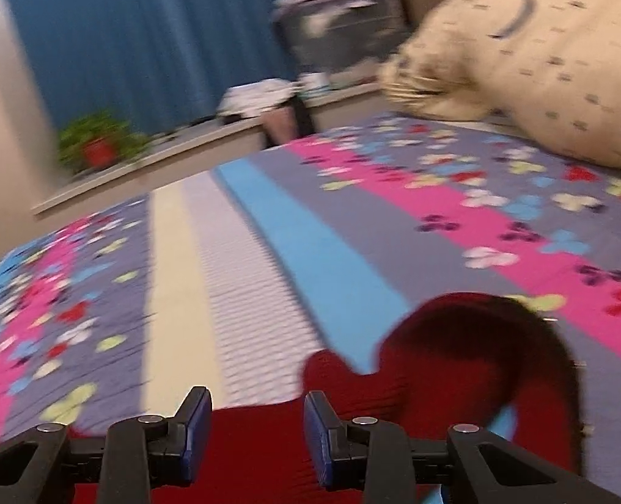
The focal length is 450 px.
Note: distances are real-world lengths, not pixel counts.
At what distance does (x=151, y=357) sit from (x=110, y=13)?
2.257 metres

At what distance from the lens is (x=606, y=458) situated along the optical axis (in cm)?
24.5

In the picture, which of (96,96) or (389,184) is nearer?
(389,184)

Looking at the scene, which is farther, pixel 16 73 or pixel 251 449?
pixel 16 73

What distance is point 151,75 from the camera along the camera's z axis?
7.256 ft

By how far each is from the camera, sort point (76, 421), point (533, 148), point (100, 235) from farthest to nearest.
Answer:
point (100, 235) > point (533, 148) > point (76, 421)

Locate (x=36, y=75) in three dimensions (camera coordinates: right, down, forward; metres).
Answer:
(-1.444, -0.999, 2.027)

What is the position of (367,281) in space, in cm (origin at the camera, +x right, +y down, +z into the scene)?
(7.0, 3.5, 55.7)

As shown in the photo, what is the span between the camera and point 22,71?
1904 millimetres

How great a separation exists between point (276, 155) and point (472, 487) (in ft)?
4.343

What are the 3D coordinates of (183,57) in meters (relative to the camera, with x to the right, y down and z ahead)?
(-0.651, -1.056, 2.223)

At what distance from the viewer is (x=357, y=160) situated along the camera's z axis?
1.080 metres

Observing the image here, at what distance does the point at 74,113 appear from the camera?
85.18 inches

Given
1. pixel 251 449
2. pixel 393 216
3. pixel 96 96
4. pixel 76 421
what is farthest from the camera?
pixel 96 96

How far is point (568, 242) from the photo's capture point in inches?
20.65

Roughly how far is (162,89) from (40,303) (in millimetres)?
1785

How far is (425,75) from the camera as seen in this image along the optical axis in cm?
121.7

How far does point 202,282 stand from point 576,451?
556mm

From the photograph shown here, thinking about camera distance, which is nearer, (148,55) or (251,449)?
(251,449)

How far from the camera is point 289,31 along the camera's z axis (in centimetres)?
212.3

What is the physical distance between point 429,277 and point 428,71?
2.877 ft

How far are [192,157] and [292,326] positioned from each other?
151.4 centimetres

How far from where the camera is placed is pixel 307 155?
122.2 cm
